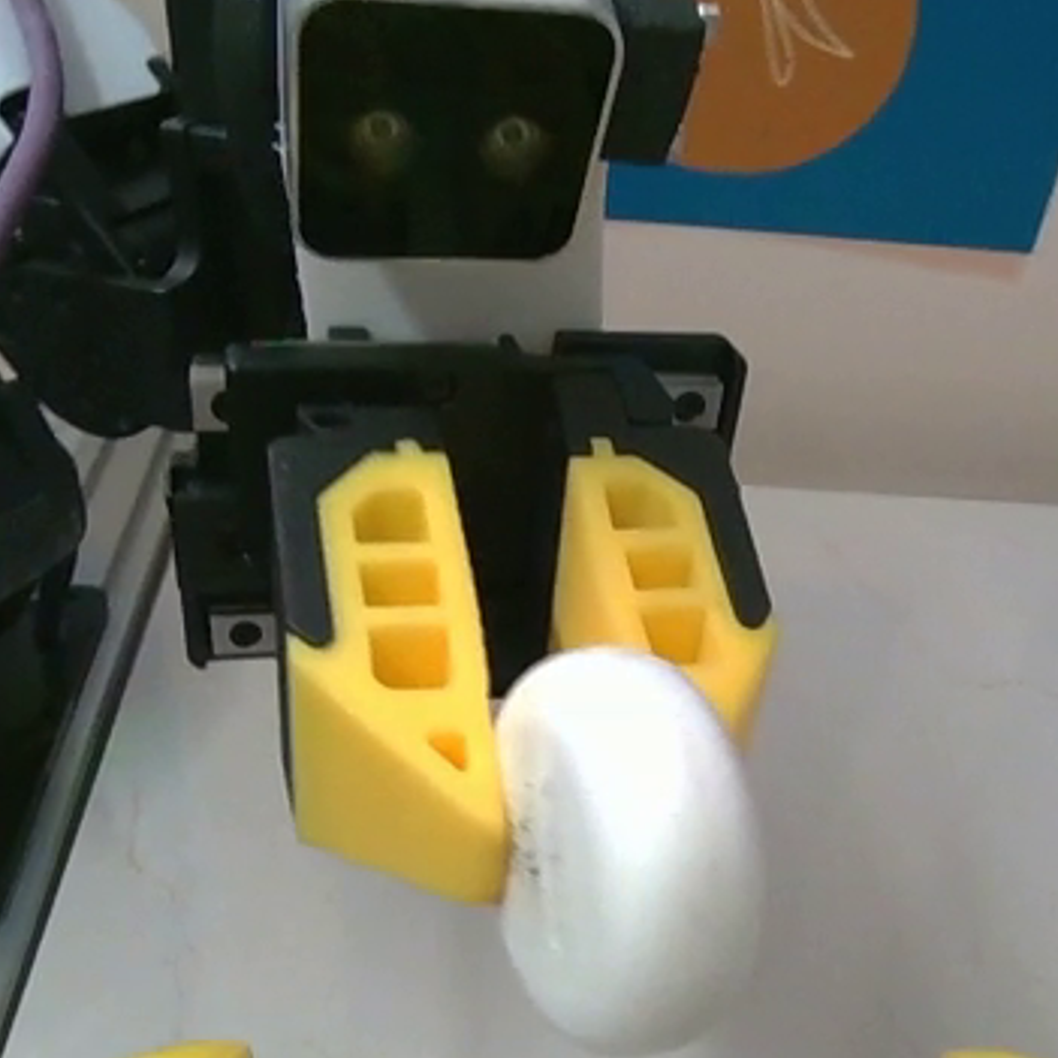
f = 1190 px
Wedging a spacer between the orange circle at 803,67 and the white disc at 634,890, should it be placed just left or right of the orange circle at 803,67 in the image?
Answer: left
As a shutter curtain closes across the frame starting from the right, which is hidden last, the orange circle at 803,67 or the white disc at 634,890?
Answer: the white disc
